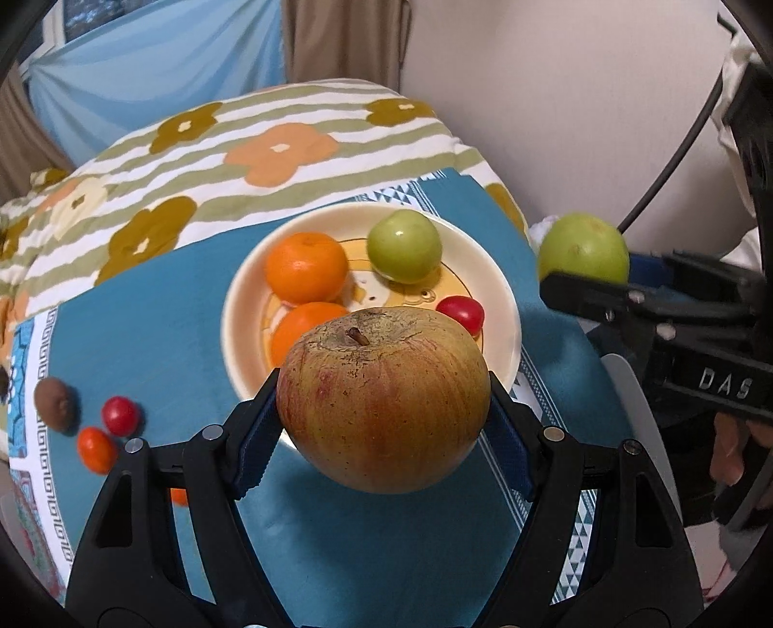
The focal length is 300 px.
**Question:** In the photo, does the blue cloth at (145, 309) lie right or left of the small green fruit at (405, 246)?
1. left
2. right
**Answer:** 1

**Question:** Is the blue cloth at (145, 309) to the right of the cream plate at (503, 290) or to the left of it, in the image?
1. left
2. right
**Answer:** 1

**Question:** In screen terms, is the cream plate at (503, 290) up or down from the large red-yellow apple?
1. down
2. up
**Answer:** 2

